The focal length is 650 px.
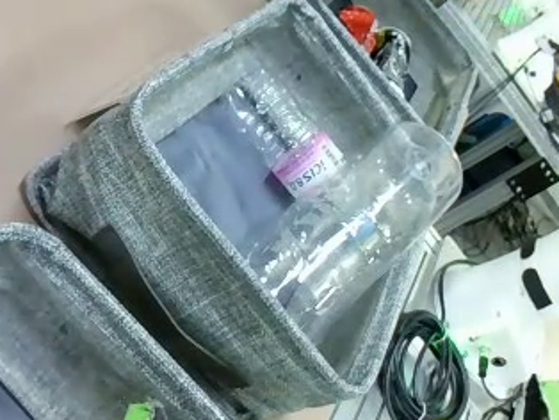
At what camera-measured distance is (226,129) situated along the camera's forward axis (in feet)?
1.752

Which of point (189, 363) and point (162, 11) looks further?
point (162, 11)

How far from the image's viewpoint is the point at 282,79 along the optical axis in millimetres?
572

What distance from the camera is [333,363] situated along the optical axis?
41.8 centimetres

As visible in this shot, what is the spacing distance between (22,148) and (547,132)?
1795 millimetres

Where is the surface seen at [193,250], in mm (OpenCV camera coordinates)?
(-45, 21, 339)

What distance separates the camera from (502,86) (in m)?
1.832

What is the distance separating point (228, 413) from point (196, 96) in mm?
242

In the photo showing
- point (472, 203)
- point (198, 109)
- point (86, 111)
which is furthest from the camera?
point (472, 203)

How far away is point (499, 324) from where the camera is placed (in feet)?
2.731

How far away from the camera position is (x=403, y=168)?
1.767 ft

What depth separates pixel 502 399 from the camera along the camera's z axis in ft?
2.899

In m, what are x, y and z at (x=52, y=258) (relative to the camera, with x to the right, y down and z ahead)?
(-0.106, 0.023, 0.290)

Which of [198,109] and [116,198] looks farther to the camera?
[198,109]

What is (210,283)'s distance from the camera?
345 mm

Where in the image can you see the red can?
(356, 24)

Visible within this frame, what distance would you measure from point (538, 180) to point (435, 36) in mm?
1292

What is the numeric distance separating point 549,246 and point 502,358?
0.588ft
